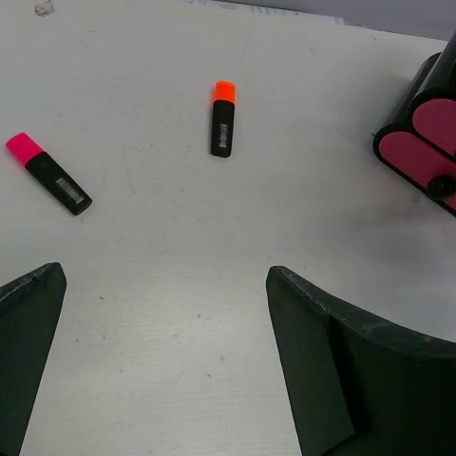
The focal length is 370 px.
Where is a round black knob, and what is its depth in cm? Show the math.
Pixel: (443, 187)
Edges: (442, 176), (442, 199)
Apparent span = 199 - 176 = 23 px
Actual span ≈ 2.8 cm
Distance from the camera = focal length · actual span / apparent span = 370 · 2.8 / 23 = 45.0 cm
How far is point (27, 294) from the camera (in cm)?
11.6
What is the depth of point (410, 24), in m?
0.635
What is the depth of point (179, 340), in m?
0.348
